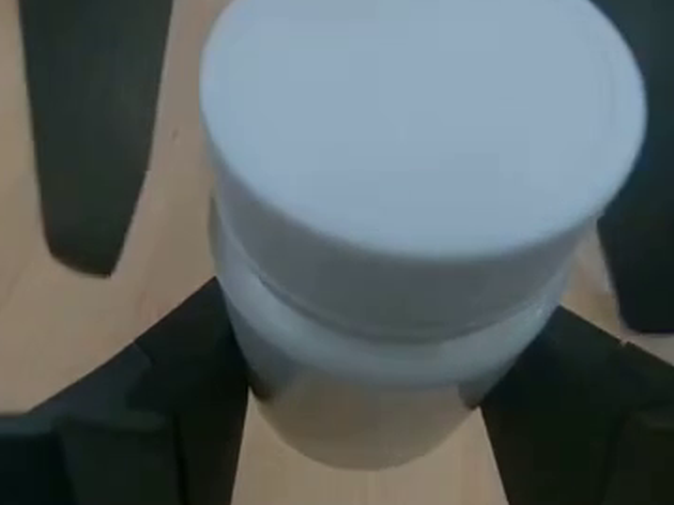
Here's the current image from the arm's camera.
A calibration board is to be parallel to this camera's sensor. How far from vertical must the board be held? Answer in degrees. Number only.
57
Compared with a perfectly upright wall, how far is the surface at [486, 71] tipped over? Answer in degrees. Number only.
77
